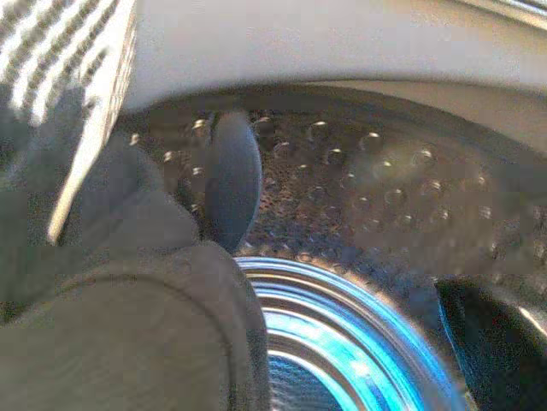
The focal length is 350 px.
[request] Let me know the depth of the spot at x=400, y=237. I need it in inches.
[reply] About 15.7 in
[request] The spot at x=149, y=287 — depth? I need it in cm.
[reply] About 5.0 cm
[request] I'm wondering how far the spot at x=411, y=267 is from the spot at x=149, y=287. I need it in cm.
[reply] About 42.5 cm
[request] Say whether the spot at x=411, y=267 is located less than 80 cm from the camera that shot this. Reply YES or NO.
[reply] YES
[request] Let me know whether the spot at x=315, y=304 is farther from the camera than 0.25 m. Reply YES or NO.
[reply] YES
